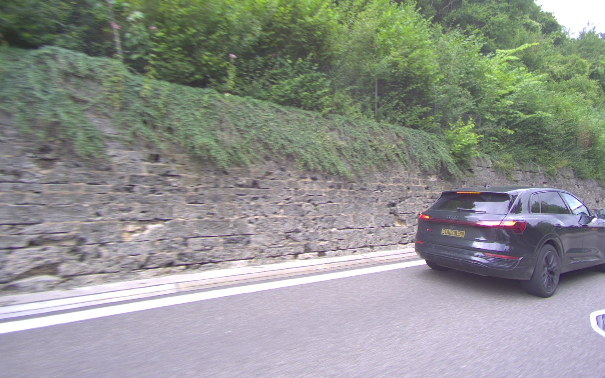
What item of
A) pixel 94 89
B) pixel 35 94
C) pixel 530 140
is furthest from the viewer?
pixel 530 140

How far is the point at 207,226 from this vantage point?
18.2 feet

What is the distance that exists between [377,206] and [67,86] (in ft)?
21.4

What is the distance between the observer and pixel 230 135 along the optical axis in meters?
6.07

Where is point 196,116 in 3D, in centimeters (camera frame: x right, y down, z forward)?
(-203, -135, 581)

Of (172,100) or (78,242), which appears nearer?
(78,242)

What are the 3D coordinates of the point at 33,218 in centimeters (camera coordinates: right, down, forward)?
(-375, 36, 430)

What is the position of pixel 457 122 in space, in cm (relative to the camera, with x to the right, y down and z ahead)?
(546, -236, 1113)

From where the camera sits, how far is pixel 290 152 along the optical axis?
21.9ft

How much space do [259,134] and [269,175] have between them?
83 centimetres

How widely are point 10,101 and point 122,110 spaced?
1384mm

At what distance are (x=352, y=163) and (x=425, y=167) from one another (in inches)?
105

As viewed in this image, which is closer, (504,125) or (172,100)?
(172,100)

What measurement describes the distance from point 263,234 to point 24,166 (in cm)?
374

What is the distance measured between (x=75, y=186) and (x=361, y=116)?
6507 mm

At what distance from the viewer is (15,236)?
4219 millimetres

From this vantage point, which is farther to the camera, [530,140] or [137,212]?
[530,140]

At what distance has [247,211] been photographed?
593 centimetres

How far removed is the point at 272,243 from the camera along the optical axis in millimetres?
6069

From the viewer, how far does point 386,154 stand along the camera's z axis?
8308 mm

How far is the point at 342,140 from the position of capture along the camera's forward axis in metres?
7.59

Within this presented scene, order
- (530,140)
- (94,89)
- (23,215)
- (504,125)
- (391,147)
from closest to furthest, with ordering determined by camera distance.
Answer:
(23,215) → (94,89) → (391,147) → (504,125) → (530,140)

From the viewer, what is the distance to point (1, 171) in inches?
168
